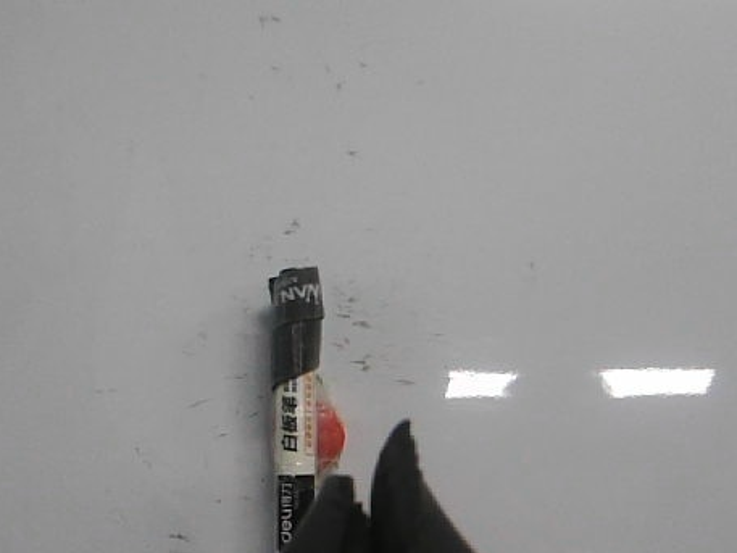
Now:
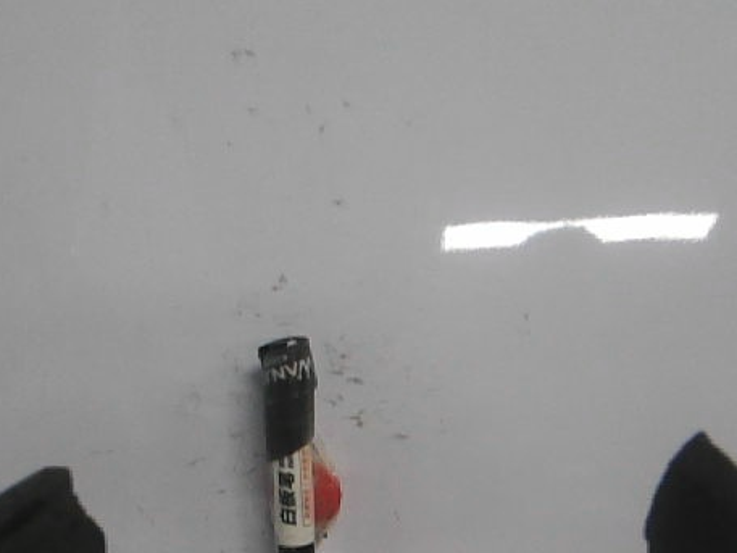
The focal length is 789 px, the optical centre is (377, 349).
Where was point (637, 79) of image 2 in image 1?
[632, 52]
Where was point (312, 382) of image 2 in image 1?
[319, 310]
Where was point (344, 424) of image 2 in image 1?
[349, 368]
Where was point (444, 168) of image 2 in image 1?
[452, 126]
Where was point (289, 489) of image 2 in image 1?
[292, 414]
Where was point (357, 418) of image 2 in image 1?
[362, 362]
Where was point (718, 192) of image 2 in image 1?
[714, 156]
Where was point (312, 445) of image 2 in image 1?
[316, 375]
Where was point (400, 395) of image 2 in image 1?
[407, 341]
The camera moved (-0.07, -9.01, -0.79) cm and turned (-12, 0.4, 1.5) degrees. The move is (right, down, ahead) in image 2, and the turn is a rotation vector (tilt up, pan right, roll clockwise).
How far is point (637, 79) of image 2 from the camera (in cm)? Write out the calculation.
Match in image 1: (632, 52)
Lens distortion: small
With the camera's turn undone = (632, 52) rotated by (12, -0.4, -1.5) degrees = (643, -163)
Shift in y = -163 − 79 = -242 px
Pixels from centre = -163 − 349 = -512 px
Depth = (focal length × move down − pixels from centre × move ahead) / shift = (789 × (-9.01) − (-512) × (-0.79)) / (-242) = (-7108.89 − 404.48) / (-242) = -7513.37 / (-242) = 31.0 cm
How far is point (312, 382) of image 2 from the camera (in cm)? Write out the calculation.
Match in image 1: (319, 310)
Lens distortion: small
With the camera's turn undone = (319, 310) rotated by (12, -0.4, -1.5) degrees = (308, 142)
Shift in y = 142 − 382 = -240 px
Pixels from centre = 142 − 349 = -207 px
Depth = (focal length × move down − pixels from centre × move ahead) / shift = (789 × (-9.01) − (-207) × (-0.79)) / (-240) = (-7108.89 − 163.53) / (-240) = -7272.42 / (-240) = 30.3 cm
